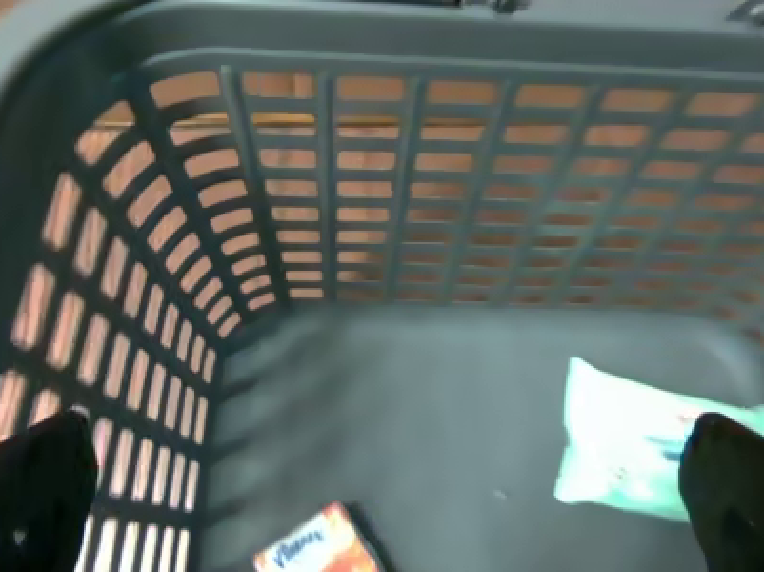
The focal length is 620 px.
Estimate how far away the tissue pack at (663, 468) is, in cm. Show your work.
Real size ≈ 7.6 cm
Edge pixels: (656, 515), (676, 392)
Apparent size = √((676 - 656)² + (515 - 392)²) = 125 px
Depth = focal length · real size / apparent size = 620 · 7.6 / 125 = 37.7 cm
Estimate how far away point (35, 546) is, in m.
0.087
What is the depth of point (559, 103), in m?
0.252
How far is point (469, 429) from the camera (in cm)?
38.4
